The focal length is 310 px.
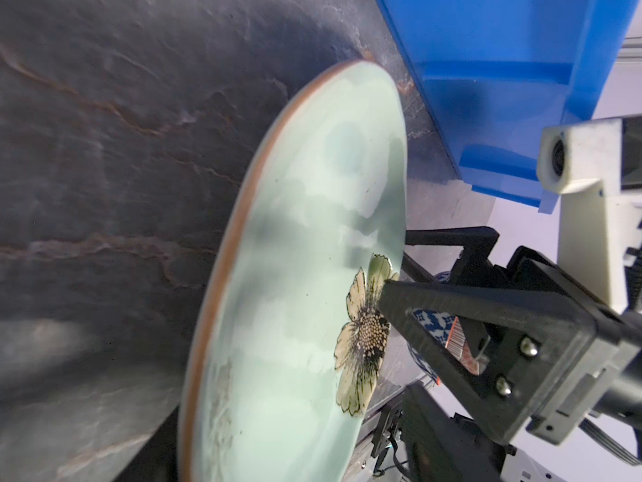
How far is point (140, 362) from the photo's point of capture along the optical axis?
0.353 feet

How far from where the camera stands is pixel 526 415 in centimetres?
14.2

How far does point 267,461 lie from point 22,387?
90 millimetres

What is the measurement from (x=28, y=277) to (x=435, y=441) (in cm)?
10.8

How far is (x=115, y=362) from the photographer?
10.0cm

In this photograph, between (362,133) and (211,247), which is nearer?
(211,247)

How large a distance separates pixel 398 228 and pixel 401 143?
61 mm

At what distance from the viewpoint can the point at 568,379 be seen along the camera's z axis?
0.440 ft

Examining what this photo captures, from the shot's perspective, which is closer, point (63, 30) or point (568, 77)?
point (63, 30)

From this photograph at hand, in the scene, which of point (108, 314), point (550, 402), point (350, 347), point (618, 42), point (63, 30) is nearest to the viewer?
point (63, 30)

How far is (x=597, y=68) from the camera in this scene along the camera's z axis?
132 mm

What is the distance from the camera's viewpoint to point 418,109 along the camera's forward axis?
234 millimetres

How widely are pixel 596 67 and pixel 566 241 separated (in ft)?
0.296

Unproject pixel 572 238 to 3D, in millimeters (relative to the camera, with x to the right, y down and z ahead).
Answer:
(139, -2, 180)

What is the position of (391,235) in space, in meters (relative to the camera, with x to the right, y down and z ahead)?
(0.047, -0.004, 0.211)

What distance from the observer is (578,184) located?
0.161m

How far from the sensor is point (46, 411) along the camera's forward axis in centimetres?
8.7

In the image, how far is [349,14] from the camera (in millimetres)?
141

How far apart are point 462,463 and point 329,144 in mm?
101

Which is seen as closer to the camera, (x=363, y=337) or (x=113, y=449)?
(x=113, y=449)

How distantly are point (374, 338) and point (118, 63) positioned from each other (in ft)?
0.642

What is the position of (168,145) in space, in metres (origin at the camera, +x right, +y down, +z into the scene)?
(-0.048, -0.028, 0.092)

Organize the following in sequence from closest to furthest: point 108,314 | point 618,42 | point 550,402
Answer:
point 108,314
point 618,42
point 550,402
